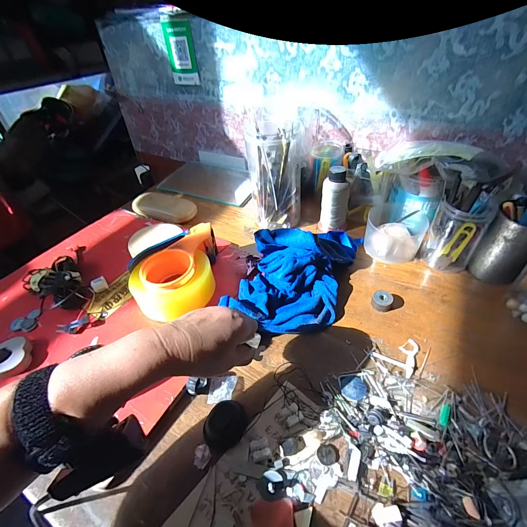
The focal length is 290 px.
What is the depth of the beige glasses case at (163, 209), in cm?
64.9
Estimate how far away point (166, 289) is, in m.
0.415
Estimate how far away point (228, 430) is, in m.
0.322
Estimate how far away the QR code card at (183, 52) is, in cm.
67.9
